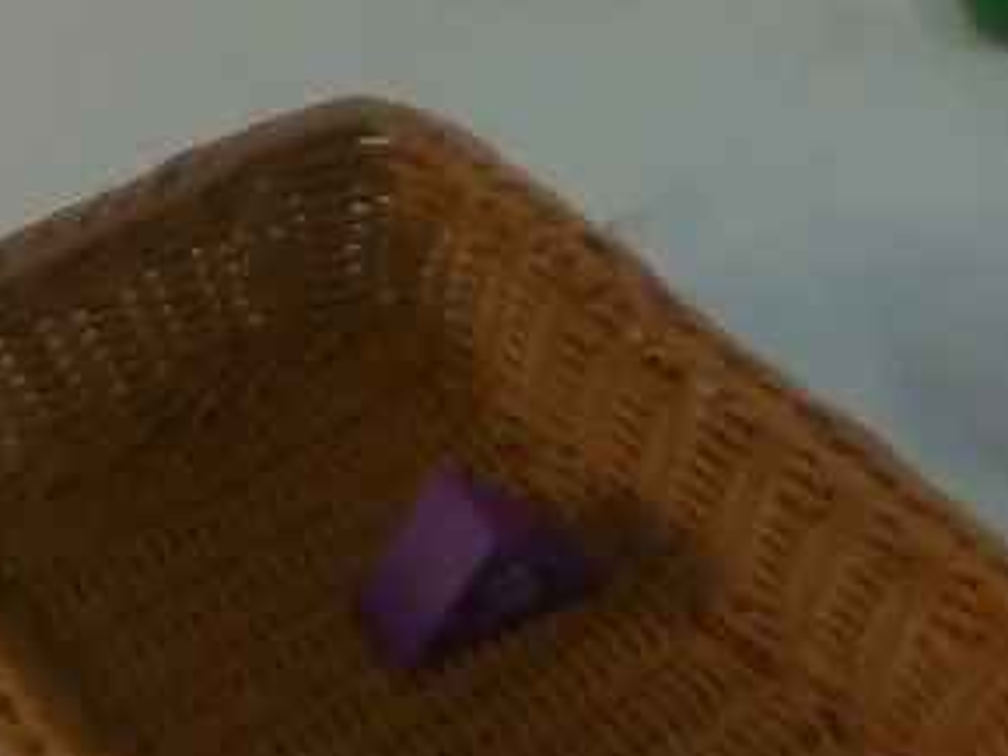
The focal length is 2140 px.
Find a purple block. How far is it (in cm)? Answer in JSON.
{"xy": [477, 558], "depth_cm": 51.6}
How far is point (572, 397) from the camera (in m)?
0.57
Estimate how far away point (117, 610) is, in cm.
54.7
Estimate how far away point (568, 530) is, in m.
0.55
